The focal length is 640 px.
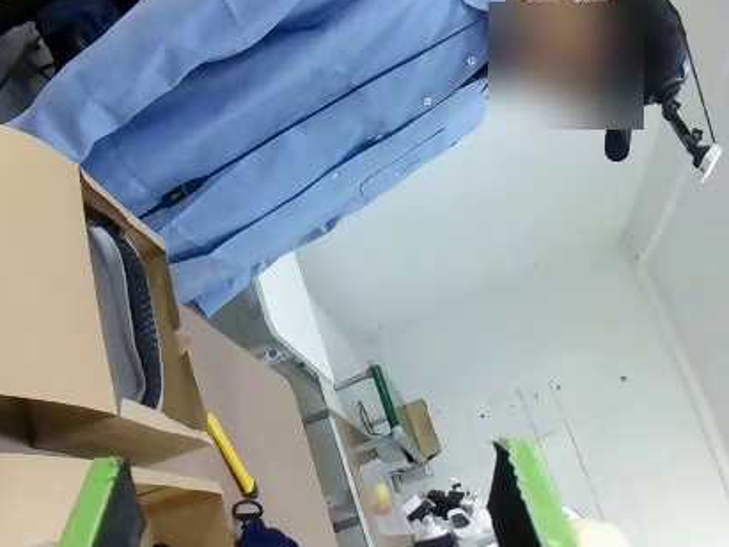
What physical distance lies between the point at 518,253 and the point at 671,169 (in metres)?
1.14

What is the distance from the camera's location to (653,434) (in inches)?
143.44

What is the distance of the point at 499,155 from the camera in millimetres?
3445

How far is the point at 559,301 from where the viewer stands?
13.695 ft

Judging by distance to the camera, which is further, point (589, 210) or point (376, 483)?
point (589, 210)

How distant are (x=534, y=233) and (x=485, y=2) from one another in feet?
11.07

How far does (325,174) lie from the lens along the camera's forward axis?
0.87m

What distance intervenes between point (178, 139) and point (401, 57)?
11.52 inches

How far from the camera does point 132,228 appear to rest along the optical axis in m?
0.64

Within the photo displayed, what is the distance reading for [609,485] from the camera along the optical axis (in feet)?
11.62

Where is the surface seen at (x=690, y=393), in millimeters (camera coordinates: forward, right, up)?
(3705, 2093, -744)

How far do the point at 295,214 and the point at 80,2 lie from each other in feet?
4.87

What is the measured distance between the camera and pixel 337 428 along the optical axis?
7.002 feet

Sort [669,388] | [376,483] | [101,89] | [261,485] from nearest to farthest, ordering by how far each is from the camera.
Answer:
[101,89], [261,485], [376,483], [669,388]

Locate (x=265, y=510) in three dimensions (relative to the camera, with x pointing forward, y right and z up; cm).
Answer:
(89.8, -14.2, -35.0)

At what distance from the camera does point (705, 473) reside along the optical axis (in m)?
3.45

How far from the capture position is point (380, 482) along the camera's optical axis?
2334 millimetres

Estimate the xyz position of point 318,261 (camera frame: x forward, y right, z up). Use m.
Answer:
(3.803, -0.271, 0.068)

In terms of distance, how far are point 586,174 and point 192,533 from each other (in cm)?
356.8

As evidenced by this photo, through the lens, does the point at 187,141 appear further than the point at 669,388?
No

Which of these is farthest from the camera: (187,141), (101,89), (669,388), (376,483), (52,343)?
(669,388)

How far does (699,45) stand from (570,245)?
1.70m

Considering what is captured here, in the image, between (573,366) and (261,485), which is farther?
(573,366)
